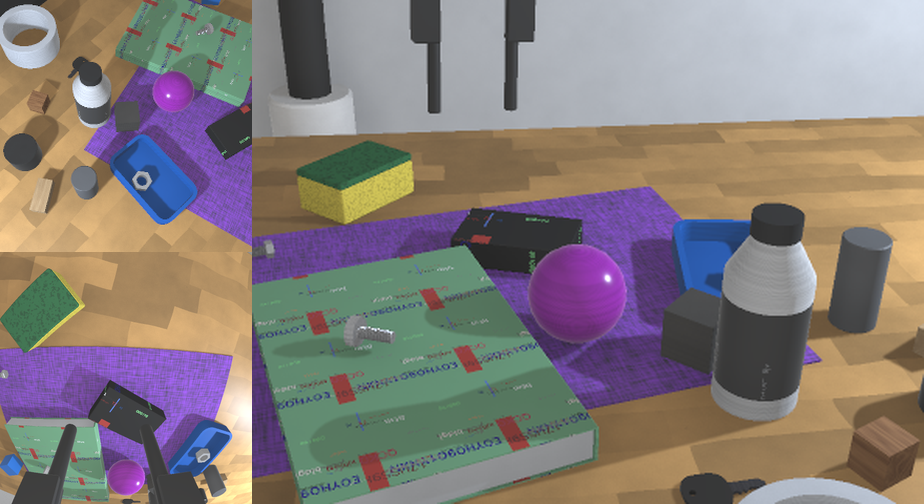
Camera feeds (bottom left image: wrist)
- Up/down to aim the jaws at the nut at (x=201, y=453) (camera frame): down
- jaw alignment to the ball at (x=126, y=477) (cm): right: 2.6, then down: 14.2
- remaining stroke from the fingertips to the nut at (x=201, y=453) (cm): 9.3
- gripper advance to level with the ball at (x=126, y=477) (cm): 6.4
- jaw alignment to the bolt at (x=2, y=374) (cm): left: 16.0, then up: 1.7
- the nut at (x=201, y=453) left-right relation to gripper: right
